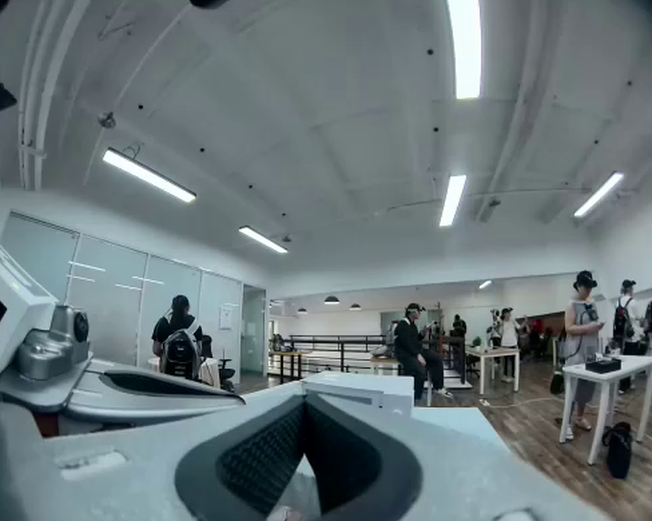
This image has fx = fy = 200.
The camera is separated from the white microwave at pixel (360, 390) by 2.0 feet.
The 3D distance between the spot at pixel (241, 147) and the white microwave at pixel (360, 390) comes to 10.6 feet.
The distance from the camera to the spot at pixel (231, 154) comes out to 8.9 feet.
With the spot at pixel (416, 341) set to zero depth, the spot at pixel (382, 271) sits at 5.3 feet.
The spot at pixel (456, 392) sits 9.5 feet from the camera.
The camera sees the spot at pixel (234, 339) at a depth of 12.5 feet.
The spot at pixel (241, 147) is at a depth of 8.7 feet.
